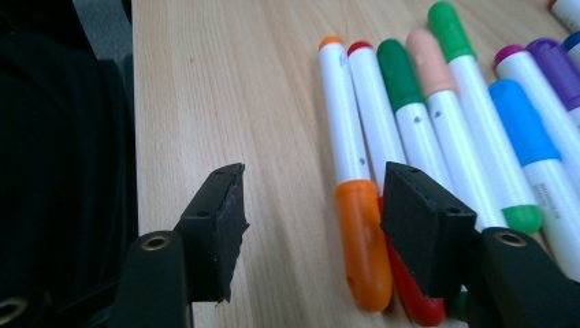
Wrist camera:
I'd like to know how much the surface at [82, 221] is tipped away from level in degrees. 45
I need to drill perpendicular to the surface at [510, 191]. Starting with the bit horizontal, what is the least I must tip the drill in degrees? 70
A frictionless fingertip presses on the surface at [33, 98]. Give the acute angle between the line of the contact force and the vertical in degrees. 38
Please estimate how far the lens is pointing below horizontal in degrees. 63
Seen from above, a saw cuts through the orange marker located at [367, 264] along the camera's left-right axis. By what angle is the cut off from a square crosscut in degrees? 3
